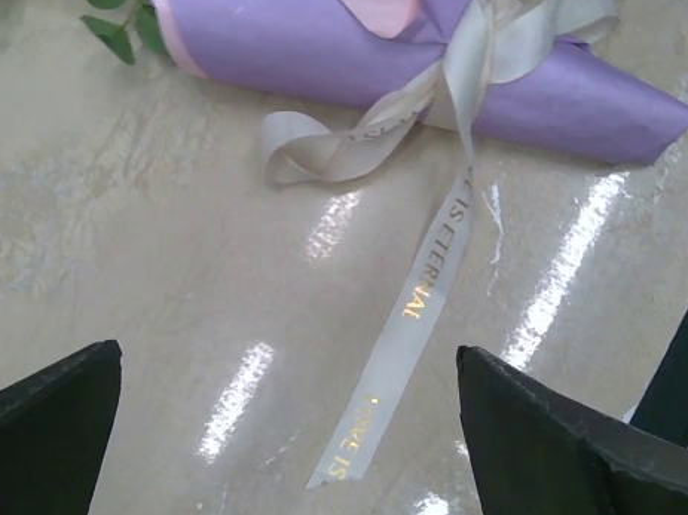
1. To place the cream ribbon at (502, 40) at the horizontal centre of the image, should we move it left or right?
Left.
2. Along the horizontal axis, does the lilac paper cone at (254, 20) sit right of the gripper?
No.
